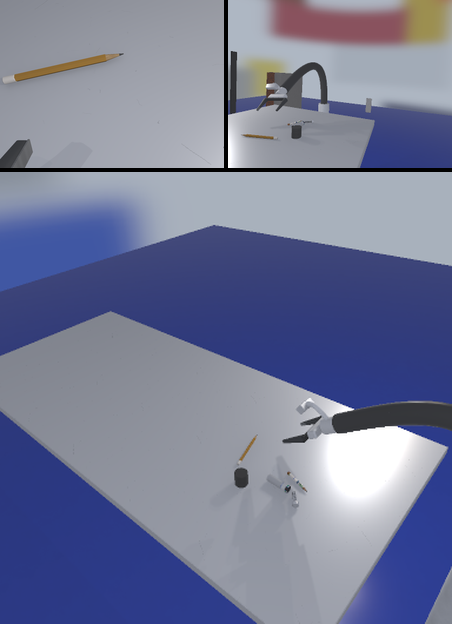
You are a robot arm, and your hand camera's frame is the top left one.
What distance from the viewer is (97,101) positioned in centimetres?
19.5

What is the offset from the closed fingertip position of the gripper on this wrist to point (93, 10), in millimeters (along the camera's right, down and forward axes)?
(-38, -147, 184)

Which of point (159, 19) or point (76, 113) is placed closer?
point (76, 113)

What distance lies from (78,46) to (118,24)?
66mm

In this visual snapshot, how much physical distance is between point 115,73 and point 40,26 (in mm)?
148

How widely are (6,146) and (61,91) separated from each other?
76mm

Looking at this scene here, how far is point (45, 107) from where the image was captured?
197 mm

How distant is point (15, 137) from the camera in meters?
0.182

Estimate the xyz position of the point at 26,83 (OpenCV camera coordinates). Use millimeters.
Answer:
(-103, -1, 218)

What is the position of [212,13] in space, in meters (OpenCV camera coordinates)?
(0.139, -0.098, 0.251)

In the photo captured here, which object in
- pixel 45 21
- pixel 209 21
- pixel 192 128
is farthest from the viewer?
pixel 45 21

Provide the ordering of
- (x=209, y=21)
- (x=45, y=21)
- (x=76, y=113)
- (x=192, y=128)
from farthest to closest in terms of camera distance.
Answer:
(x=45, y=21) > (x=209, y=21) > (x=76, y=113) > (x=192, y=128)

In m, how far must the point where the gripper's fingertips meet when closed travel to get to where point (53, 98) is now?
0.131

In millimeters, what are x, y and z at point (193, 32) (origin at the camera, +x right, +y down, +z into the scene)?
(107, -67, 235)

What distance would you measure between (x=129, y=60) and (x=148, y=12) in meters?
0.094

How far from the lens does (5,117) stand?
19.6cm

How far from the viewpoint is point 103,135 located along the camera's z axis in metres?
0.174

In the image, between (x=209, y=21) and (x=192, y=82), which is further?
(x=209, y=21)

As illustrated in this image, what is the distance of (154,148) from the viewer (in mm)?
163

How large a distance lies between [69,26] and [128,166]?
206 millimetres

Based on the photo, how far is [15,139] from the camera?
0.181m

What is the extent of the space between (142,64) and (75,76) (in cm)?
8.2

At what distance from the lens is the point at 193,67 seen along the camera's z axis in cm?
20.6

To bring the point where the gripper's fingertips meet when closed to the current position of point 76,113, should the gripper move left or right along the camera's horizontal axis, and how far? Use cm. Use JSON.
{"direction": "left", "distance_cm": 4.7}

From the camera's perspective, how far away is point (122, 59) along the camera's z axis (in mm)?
223
